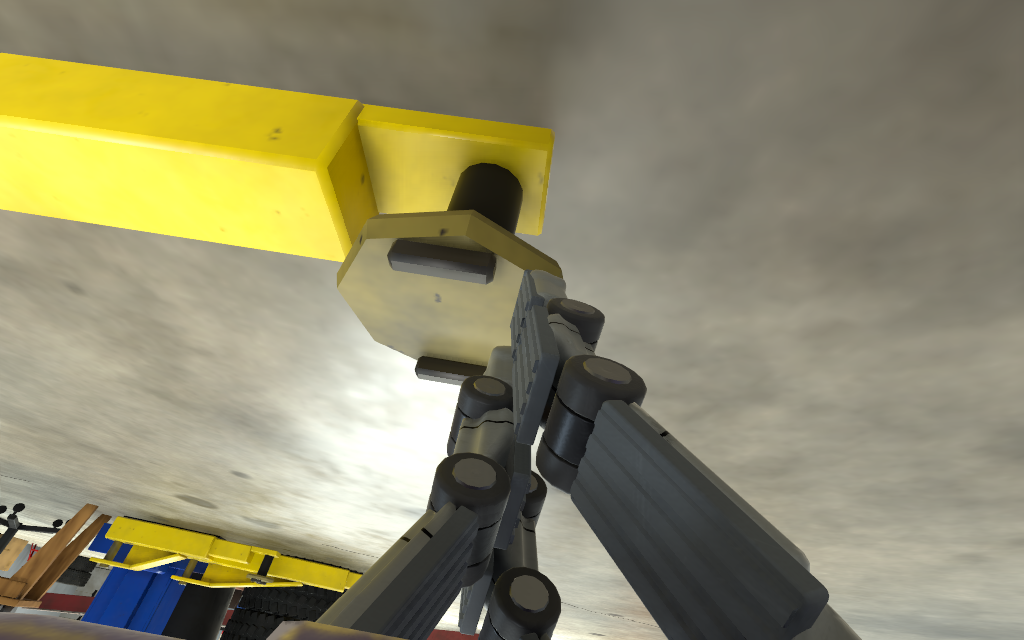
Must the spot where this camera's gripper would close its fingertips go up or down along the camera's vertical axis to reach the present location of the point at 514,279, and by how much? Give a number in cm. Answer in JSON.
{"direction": "up", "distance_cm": 4.4}

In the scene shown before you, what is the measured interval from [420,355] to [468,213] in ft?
0.397

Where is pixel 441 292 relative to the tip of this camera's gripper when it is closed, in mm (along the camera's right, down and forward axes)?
(-37, -38, 104)

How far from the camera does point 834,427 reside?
65.4cm

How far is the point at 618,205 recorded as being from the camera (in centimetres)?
41.5

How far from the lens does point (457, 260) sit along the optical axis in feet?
0.699

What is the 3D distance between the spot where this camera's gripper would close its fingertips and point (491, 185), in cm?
19.1

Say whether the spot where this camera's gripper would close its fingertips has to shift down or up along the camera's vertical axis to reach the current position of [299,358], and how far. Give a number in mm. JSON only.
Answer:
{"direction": "down", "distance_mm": 38}

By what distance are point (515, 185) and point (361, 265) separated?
0.125m

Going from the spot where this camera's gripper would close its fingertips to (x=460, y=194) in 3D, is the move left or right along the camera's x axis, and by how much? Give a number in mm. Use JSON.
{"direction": "left", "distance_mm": 32}

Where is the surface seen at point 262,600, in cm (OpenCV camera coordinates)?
(-147.0, 165.3, 275.7)

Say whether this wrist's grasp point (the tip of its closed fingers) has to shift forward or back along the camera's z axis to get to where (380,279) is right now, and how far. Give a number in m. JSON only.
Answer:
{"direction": "forward", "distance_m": 0.104}

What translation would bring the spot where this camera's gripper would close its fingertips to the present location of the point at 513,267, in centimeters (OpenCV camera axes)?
(0.1, -4.9, 7.9)

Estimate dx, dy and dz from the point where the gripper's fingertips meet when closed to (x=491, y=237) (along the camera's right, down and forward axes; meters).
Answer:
(-0.009, -0.062, 0.074)

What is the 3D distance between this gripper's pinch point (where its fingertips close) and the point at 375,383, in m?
0.680

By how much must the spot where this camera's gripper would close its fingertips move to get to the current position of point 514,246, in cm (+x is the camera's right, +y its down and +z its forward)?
(0.2, -5.9, 7.9)

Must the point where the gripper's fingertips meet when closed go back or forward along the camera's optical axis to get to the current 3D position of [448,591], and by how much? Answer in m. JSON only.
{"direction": "back", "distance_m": 0.066}

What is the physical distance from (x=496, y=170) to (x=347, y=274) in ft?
0.406

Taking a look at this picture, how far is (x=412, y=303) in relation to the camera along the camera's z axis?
0.857 feet

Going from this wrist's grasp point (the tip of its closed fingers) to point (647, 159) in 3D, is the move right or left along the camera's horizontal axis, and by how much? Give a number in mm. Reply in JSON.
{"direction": "right", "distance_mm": 109}
